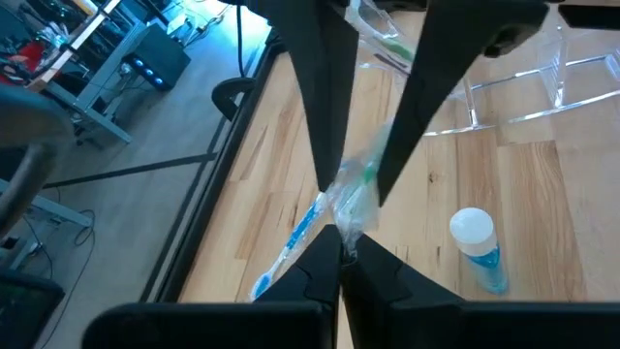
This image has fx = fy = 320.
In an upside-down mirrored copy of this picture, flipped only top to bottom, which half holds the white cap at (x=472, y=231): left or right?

right

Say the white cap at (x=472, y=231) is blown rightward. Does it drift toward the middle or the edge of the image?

the edge

